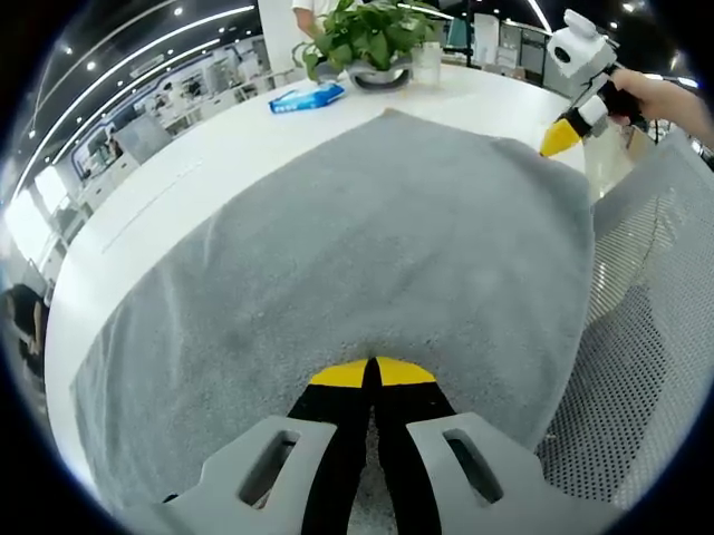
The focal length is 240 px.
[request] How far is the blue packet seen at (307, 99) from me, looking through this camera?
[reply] 433 millimetres
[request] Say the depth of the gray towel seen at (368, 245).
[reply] 172 millimetres
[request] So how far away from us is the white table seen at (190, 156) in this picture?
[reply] 403 millimetres
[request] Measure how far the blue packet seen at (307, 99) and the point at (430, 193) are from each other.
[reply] 423 millimetres
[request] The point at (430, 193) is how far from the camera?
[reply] 204 millimetres
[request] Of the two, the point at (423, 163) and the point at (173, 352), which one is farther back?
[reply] the point at (423, 163)
